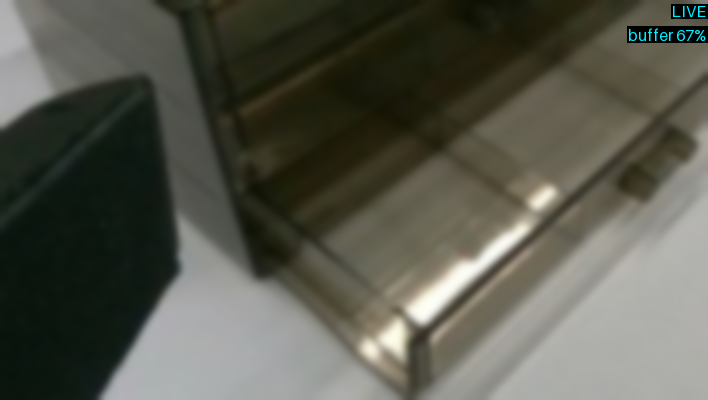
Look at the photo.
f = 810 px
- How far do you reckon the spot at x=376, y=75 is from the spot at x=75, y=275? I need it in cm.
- 18.5 cm
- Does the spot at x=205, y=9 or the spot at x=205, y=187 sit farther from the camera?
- the spot at x=205, y=187
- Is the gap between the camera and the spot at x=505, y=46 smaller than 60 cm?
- yep
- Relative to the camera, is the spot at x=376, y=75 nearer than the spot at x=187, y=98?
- nope
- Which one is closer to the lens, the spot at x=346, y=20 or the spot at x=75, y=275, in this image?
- the spot at x=75, y=275
